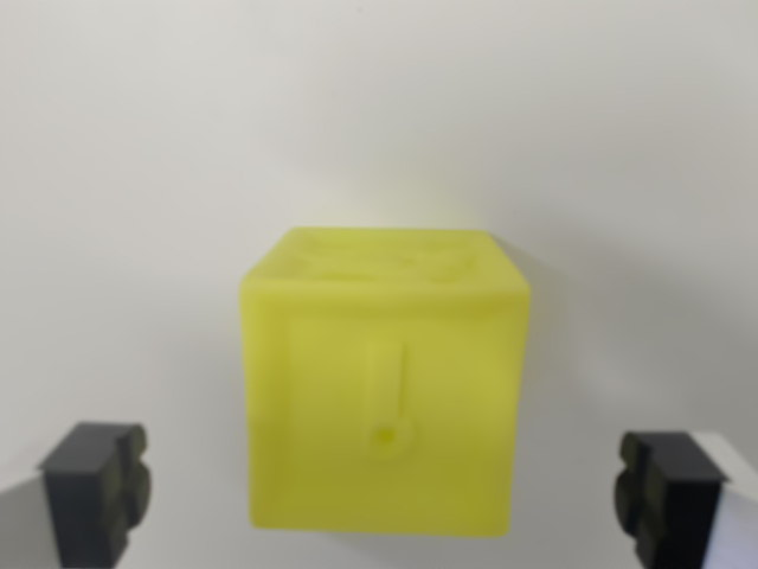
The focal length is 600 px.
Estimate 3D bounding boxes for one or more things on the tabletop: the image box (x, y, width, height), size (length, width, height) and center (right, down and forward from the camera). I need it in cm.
- yellow cube: [240, 228, 289, 308]; [5.3, 5.1, 5.2]; [0.2, 1.7, 13.8] cm

